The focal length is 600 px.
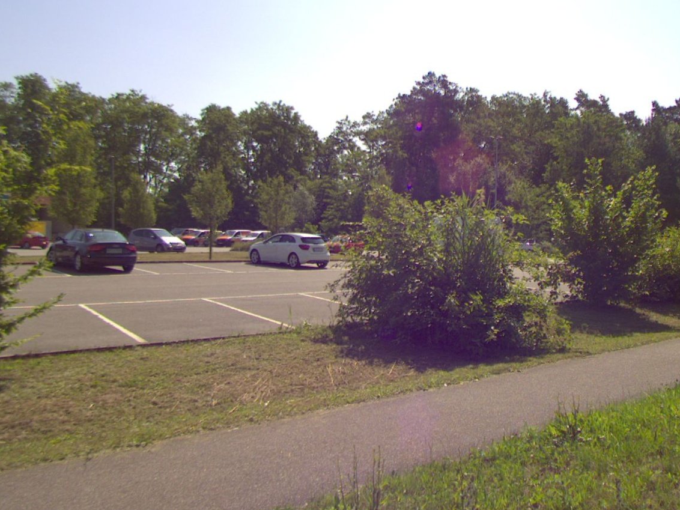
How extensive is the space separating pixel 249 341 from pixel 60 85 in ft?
14.0

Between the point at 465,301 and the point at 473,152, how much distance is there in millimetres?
66765

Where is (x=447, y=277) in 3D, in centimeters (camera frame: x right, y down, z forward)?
(196, 39, 1065)

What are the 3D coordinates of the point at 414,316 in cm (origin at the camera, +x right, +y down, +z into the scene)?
(124, 98, 973)

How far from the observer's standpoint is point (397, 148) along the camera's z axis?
75.1 meters

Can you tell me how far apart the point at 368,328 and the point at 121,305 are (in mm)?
5758

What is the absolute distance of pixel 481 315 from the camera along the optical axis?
32.6ft

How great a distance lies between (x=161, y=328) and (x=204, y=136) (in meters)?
72.8

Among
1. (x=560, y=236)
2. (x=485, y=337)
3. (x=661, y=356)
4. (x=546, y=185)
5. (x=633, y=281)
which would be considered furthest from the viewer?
(x=546, y=185)

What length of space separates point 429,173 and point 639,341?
5928cm

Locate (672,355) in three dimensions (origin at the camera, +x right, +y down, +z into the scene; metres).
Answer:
(5.02, 1.47, 8.60)

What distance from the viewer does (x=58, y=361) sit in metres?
7.80

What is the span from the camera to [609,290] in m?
14.0

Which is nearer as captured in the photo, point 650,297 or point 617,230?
point 617,230

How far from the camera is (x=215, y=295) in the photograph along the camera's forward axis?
15158mm

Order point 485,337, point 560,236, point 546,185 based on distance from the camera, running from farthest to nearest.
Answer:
point 546,185 → point 560,236 → point 485,337

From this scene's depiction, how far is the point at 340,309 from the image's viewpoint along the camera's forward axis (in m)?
10.6

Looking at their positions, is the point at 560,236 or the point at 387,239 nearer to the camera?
the point at 387,239

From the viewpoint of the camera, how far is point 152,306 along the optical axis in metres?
13.2

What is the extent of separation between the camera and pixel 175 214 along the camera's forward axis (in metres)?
75.6

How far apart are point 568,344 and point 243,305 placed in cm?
711

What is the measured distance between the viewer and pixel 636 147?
55529mm

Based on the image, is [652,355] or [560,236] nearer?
[652,355]
